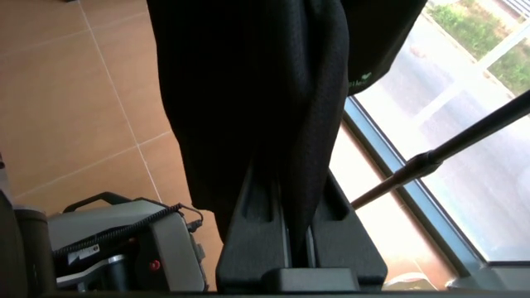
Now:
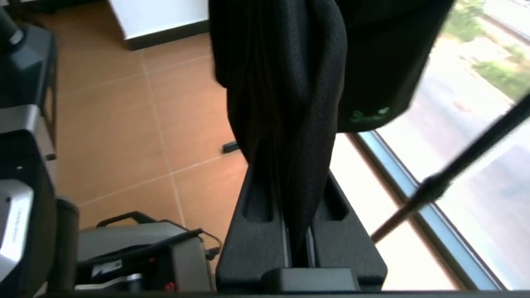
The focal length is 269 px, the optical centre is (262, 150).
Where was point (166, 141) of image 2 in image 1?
[126, 109]
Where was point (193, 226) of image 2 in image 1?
[171, 200]
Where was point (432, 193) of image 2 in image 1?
[422, 170]
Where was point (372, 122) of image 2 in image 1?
[353, 88]
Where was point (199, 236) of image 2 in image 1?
[180, 211]
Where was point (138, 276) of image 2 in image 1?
[120, 257]
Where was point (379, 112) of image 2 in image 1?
[362, 77]
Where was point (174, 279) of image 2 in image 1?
[159, 257]
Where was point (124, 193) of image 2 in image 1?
[88, 170]
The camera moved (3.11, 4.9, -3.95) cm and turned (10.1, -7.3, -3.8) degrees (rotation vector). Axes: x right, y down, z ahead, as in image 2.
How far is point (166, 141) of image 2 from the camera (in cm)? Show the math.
Match in image 1: (126, 109)
Lens distortion: small
Corrected for the turn = (126, 109) rotated by (-10.1, 7.3, 3.8) degrees = (169, 150)
Shift in y = 150 − 141 = 9 px, too small to triangulate
Estimated depth ≈ 138.2 cm
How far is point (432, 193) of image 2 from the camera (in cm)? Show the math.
Match in image 1: (422, 170)
Lens distortion: small
Corrected for the turn = (422, 170) rotated by (-10.1, 7.3, 3.8) degrees = (476, 236)
Shift in x = 476 − 432 = 44 px
Pixels from centre = 476 − 262 = 214 px
Depth = (focal length × move right − pixels from centre × move ahead) / shift = (269 × 3.11 − 214 × (-3.95)) / 44 = (836.59 − (-845.3)) / 44 = 1681.89 / 44 = 38.2 cm
